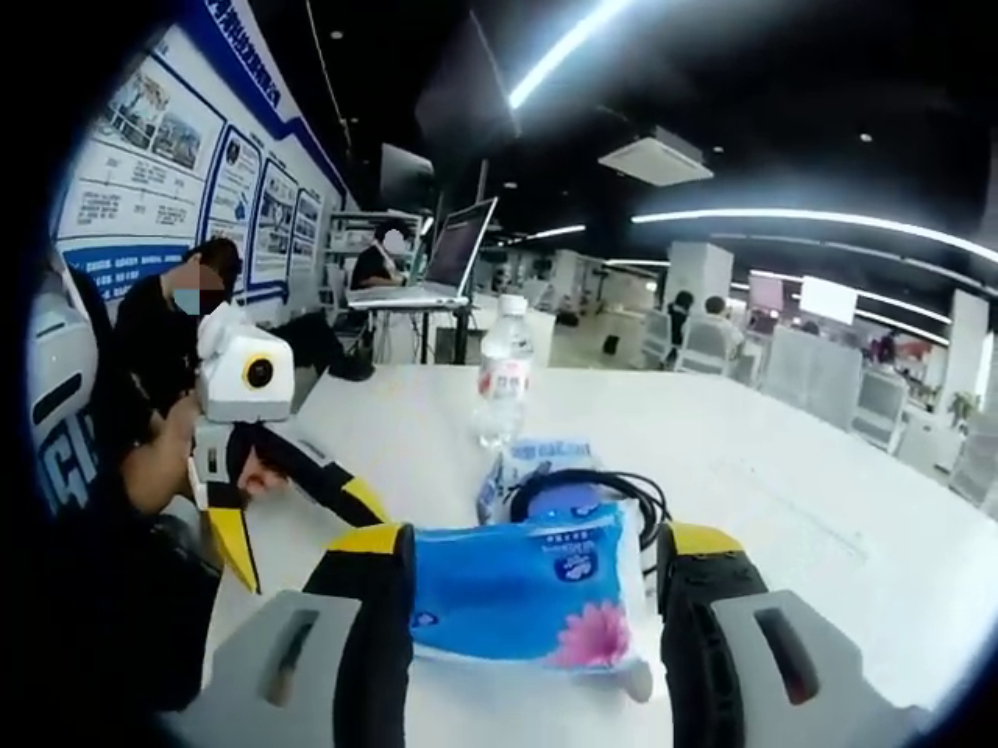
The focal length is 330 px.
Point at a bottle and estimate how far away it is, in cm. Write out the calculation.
Position in the image: (507, 349)
Edges: (498, 448), (511, 295)
Apparent size = √((511 - 498)² + (448 - 295)²) = 154 px
Real size ≈ 17.6 cm
Distance = focal length × real size / apparent size = 330 × 17.6 / 154 = 37.7 cm
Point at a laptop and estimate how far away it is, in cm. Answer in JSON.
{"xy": [448, 271], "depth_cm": 76.0}
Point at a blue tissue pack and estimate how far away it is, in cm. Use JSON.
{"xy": [541, 591], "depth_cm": 11.6}
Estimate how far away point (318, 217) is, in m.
3.256
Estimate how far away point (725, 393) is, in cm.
81.3
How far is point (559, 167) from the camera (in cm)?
366.5
